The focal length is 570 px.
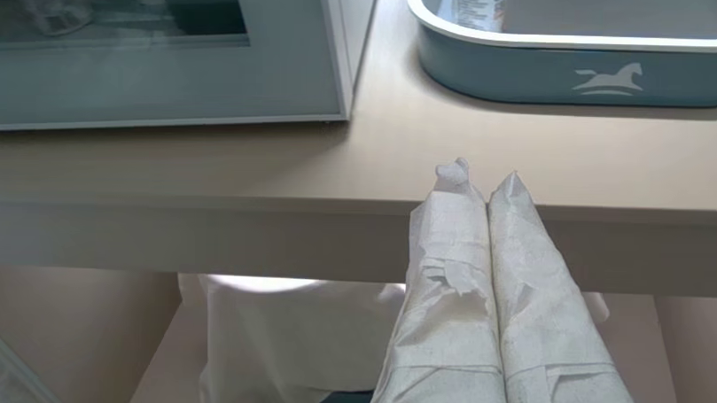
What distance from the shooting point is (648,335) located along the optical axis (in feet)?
2.743

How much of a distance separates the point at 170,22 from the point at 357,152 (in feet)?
0.520

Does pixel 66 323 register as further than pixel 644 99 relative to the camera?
Yes

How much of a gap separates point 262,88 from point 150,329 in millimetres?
608

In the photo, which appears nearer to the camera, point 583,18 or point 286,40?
point 286,40

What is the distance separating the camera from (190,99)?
1.551 feet

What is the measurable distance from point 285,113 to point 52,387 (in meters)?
0.521

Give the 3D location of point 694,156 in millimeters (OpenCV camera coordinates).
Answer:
(253, -35, 407)

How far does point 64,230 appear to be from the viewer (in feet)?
1.658

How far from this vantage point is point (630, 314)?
875mm

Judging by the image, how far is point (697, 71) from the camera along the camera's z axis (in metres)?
0.431

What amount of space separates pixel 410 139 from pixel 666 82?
0.693ft

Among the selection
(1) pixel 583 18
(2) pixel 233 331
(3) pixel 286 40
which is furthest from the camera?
(2) pixel 233 331

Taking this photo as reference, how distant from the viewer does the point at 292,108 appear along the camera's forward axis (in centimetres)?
46.3

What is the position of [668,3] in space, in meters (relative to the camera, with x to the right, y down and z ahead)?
(0.333, -0.213, 0.593)

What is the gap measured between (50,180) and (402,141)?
0.272m

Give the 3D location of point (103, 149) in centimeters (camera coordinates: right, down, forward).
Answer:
(-20.3, -4.1, 49.7)

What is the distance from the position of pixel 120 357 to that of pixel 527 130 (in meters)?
0.691

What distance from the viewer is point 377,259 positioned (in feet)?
1.490

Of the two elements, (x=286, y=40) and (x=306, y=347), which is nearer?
(x=286, y=40)

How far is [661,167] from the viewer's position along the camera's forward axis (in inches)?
15.81

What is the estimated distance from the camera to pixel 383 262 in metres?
0.457

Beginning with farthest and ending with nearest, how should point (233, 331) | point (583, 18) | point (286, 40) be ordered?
point (233, 331)
point (583, 18)
point (286, 40)
